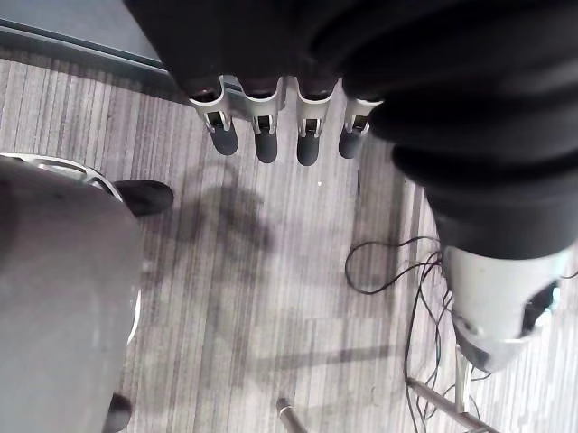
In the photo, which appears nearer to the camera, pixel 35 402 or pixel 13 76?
pixel 35 402

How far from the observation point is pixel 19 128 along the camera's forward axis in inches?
18.09

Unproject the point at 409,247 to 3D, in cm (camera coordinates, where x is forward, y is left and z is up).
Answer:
(79.1, -32.2, -6.4)

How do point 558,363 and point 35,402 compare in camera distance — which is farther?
point 558,363

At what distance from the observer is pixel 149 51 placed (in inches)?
16.73

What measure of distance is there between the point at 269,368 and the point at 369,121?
675 mm

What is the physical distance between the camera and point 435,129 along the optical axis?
0.207ft

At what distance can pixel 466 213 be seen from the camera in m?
0.075

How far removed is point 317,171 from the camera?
68.3 cm

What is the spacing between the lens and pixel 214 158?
0.595m

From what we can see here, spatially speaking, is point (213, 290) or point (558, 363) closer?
point (213, 290)

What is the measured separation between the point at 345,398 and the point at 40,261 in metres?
0.770

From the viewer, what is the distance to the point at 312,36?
64 millimetres

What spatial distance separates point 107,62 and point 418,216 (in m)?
0.787

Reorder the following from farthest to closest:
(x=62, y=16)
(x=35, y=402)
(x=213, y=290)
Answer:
(x=213, y=290) > (x=62, y=16) > (x=35, y=402)

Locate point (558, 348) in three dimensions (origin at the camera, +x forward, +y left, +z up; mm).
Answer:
(1038, -990, -468)

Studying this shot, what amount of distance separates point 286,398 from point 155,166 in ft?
1.964

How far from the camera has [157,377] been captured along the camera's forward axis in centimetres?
55.3

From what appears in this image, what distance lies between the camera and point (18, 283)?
11.8 cm

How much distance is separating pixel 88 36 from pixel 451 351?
44.07 inches

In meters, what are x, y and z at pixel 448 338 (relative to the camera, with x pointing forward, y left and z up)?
(0.850, -0.464, -0.349)

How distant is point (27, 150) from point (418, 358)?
3.348 feet

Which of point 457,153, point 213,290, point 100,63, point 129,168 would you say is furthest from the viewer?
point 213,290
